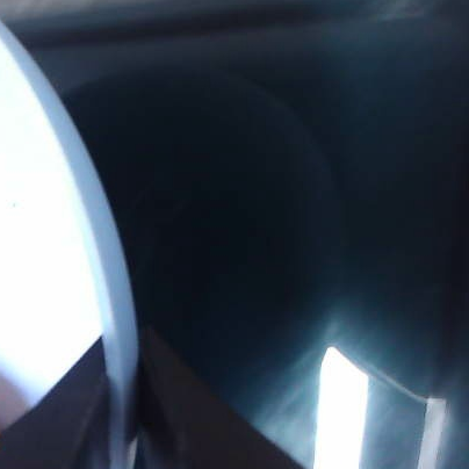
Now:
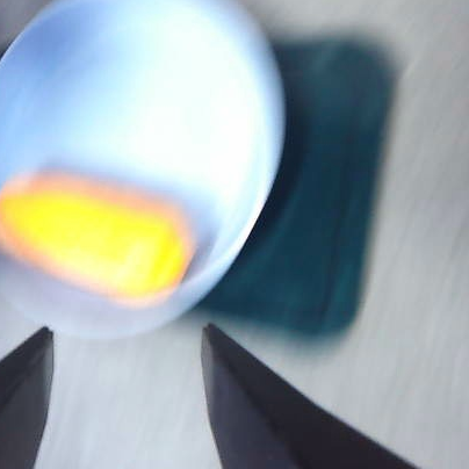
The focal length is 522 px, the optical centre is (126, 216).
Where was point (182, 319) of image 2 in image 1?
out of view
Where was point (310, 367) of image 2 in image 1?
out of view
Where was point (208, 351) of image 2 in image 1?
on the gripper
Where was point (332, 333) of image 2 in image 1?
out of view
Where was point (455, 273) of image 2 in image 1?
out of view
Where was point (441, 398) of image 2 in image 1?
out of view
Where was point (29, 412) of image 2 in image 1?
on the gripper
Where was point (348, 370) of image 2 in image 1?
out of view
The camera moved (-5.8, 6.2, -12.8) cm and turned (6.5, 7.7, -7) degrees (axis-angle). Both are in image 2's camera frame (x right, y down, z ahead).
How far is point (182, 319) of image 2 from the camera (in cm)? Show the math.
Same point in image 1: out of view, so can't triangulate
Depth ≈ 29.3 cm
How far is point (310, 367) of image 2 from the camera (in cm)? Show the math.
Same point in image 1: out of view, so can't triangulate
Depth ≈ 25.7 cm
